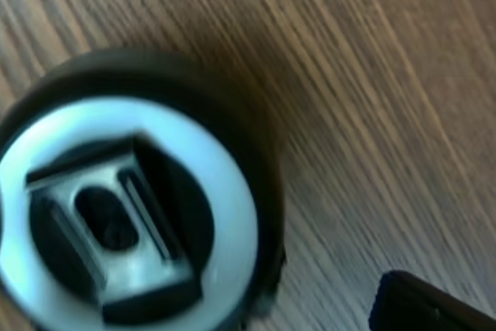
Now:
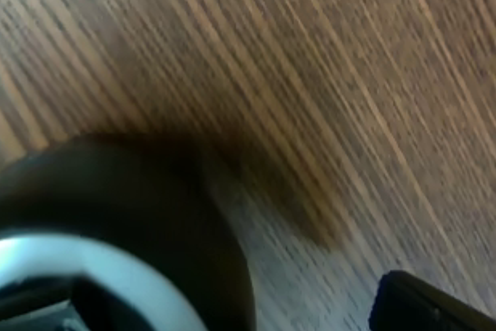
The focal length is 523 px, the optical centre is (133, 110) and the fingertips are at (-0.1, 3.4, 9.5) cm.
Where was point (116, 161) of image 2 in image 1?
[159, 54]
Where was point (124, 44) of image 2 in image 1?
out of view
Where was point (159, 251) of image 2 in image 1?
[206, 115]
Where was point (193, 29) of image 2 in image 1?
out of view
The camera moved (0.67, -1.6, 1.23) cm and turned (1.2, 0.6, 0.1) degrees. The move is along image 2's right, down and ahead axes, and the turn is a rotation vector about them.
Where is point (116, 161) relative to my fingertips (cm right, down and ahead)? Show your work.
Same point in image 1: (159, 54)
Lens distortion: small
With the camera's turn undone = (159, 54) rotated by (-1.2, -0.6, -0.1) degrees = (153, 65)
Parallax in y = 65 - 161 = -96 px
Pixels from centre = 65 - 110 = -45 px
Depth = (focal length · move down - pixels from centre · move ahead) / parallax = (523 · (-1.6) - (-45) · 1.23) / (-96) = (-836.8 - (-55.35)) / (-96) = -781.45 / (-96) = 8.1 cm
Right of the camera = (x - centre x) · depth / focal length = (116 - 133) · 8.1 / 523 = -0.3 cm
Down from the camera = (y - centre y) · depth / focal length = (161 - 110) · 8.1 / 523 = 0.8 cm
Offset = (right, down, depth) - fingertips = (-0.3, 0.8, 8.1) - (-0.1, 3.4, 9.5) = (-0.2, -2.6, -1.4) cm
If I closed now, would that point be between the fingertips? no
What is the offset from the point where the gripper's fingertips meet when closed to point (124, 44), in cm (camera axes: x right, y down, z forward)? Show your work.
Same point in image 1: out of view, so can't triangulate
Depth ≈ 9.6 cm
Right of the camera = (x - centre x) · depth / focal length = (124 - 133) · 9.6 / 523 = -0.2 cm
Down from the camera = (y - centre y) · depth / focal length = (44 - 110) · 9.6 / 523 = -1.2 cm
Offset = (right, down, depth) - fingertips = (-0.2, -1.2, 9.6) - (-0.1, 3.4, 9.5) = (-0.1, -4.6, 0.1) cm
If I closed now, would that point be between the fingertips? no
